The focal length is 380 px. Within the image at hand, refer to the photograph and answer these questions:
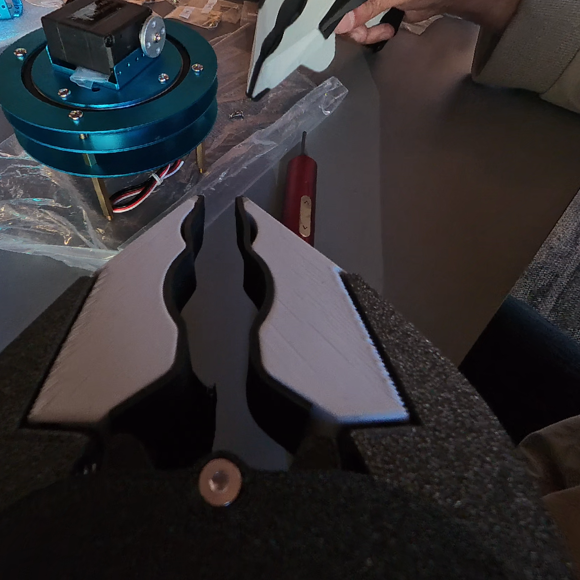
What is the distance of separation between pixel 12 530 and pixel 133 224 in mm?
195

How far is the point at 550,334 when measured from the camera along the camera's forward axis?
438 millimetres

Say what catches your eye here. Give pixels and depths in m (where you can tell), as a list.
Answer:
- black servo (91, 34): 0.147 m
- red screwdriver (299, 196): 0.229 m
- clear plastic bag (8, 205)

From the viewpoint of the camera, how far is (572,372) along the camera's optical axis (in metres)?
0.42

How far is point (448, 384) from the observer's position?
7.8cm

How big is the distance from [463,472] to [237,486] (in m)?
0.03

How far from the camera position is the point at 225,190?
9.44 inches

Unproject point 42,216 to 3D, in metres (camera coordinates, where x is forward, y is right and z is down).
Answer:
(0.203, -0.151, -0.045)

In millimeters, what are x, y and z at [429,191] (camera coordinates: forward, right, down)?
(274, 92, -71)

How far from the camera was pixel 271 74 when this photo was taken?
0.26 m

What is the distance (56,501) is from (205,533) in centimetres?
2.0

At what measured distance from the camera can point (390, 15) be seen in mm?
321

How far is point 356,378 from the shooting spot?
76 mm

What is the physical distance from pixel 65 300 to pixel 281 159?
21.3cm

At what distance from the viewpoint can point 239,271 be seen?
0.708ft
